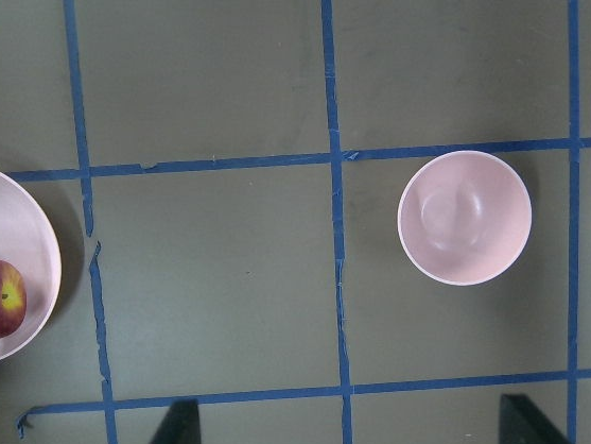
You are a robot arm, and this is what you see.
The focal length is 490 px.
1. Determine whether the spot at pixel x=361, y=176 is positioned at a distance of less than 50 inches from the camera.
yes
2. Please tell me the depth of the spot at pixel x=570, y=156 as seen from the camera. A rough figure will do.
19 inches
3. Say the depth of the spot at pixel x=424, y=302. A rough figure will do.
19 inches
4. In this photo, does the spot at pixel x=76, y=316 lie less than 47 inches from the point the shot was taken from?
yes
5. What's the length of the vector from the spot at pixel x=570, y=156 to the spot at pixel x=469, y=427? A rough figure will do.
12 inches
